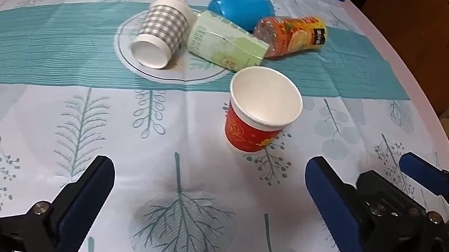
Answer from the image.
Swiping on a touchscreen showing this image from the orange juice bottle near <291, 36> straight over to the checked paper cup near <160, 35>, would the swipe go left or right? left
Along the image's horizontal, which way should someone push the checked paper cup near <160, 35> to move it toward the orange juice bottle near <291, 36>, left or right? right
